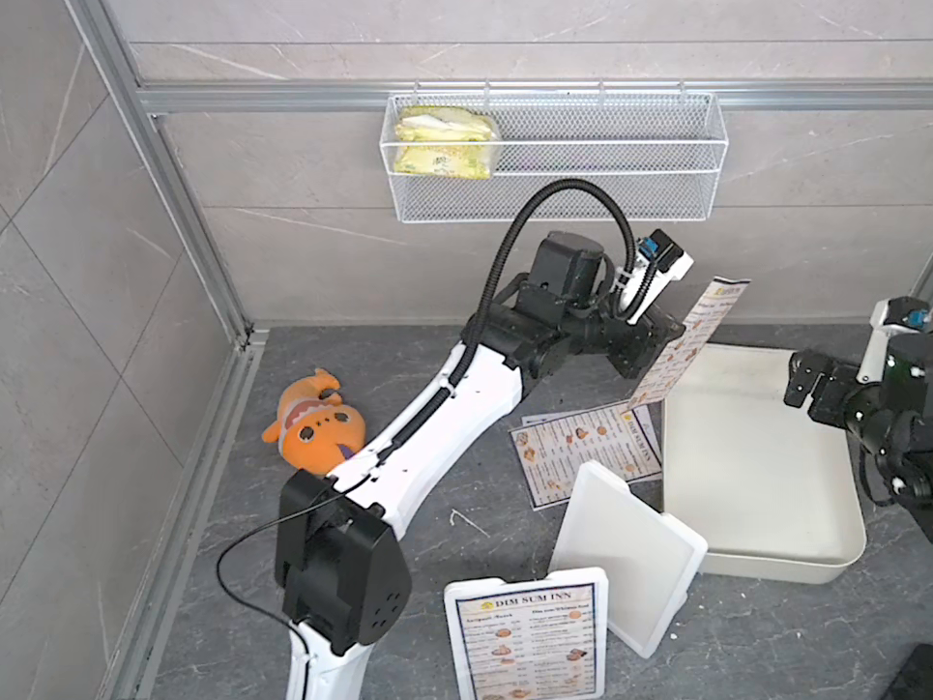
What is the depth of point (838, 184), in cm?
106.2
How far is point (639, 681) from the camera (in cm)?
85.5
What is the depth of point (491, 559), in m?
0.95
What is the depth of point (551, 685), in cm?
81.3
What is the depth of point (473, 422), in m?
0.60
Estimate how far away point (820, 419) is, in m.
0.73
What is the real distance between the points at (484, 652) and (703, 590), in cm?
32.1
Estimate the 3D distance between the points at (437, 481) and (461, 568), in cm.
40.2
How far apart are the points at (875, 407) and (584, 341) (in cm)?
28.7
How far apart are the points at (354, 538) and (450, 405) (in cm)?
13.4
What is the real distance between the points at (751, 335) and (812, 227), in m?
0.20
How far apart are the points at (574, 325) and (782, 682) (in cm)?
52.2
